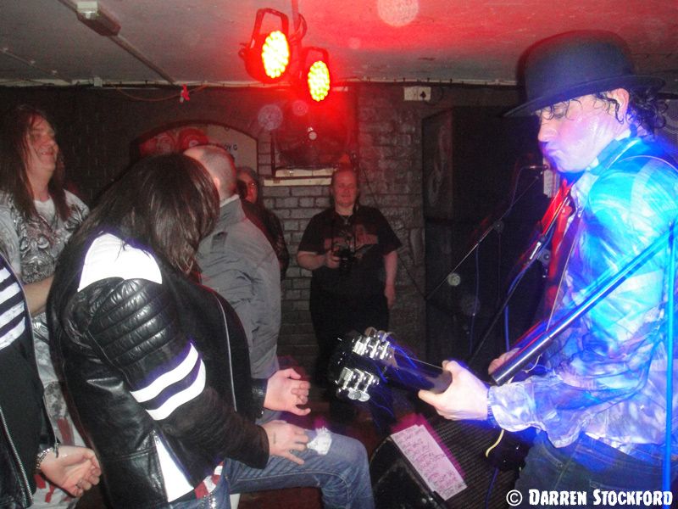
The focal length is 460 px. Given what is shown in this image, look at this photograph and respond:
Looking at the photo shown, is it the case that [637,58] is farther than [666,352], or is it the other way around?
[637,58]

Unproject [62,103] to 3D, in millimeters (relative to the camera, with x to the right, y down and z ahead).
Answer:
(-2744, -1492, 4574)

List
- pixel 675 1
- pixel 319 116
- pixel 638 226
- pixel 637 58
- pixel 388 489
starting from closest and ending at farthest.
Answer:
pixel 638 226
pixel 388 489
pixel 675 1
pixel 637 58
pixel 319 116

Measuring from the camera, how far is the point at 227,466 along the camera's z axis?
1643mm

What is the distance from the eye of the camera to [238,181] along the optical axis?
12.9 ft

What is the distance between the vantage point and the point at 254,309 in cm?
241

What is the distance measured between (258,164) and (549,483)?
4.00 metres

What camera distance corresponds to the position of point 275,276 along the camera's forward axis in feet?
8.25

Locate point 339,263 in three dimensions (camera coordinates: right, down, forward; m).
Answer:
(0.00, 0.07, 3.87)

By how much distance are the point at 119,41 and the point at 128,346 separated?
2875 mm

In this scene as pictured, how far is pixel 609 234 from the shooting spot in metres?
1.14

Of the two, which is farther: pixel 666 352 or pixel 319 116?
pixel 319 116

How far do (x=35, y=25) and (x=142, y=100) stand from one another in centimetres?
170

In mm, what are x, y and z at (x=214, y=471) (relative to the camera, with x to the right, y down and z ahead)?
(-388, 678, 1443)

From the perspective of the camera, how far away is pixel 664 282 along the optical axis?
1.13 m

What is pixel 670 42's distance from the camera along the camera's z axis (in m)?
3.40

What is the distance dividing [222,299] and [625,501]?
1.32 m

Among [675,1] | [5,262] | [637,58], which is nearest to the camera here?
[5,262]

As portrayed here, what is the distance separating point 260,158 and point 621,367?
409 cm

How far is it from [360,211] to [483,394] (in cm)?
306

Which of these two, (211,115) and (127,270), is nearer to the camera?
(127,270)

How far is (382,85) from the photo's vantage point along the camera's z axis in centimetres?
464

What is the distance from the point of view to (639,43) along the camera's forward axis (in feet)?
11.2
